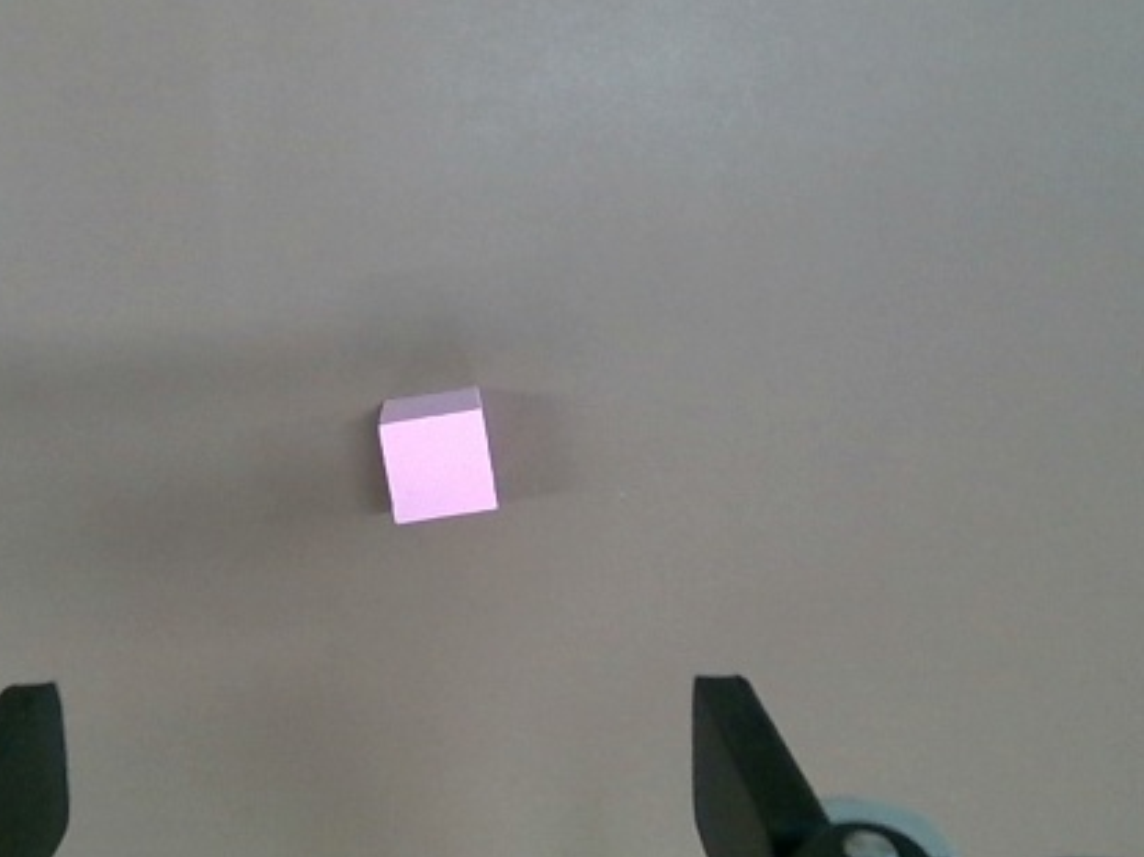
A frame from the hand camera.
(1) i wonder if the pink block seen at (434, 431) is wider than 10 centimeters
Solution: no
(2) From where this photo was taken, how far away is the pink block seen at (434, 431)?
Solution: around 608 millimeters
